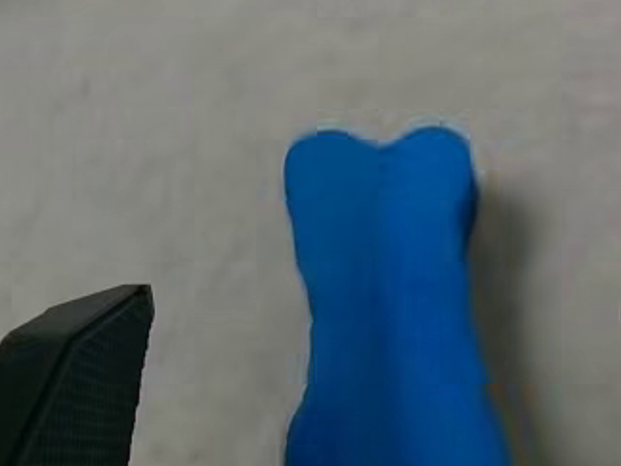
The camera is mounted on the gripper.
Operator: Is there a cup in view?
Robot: No, there is no cup in view.
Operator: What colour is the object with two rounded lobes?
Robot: It is blue.
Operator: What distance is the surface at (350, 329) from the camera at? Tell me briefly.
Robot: About 12.4cm from the camera.
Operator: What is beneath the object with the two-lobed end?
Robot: A plain pale grey surface.
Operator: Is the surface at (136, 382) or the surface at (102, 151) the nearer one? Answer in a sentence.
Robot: The surface at (136, 382) is closer.
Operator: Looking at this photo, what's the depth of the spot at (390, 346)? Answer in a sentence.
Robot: I'd estimate 12.1cm.
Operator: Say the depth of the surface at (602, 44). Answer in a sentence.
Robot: Its depth is about 16.4cm.
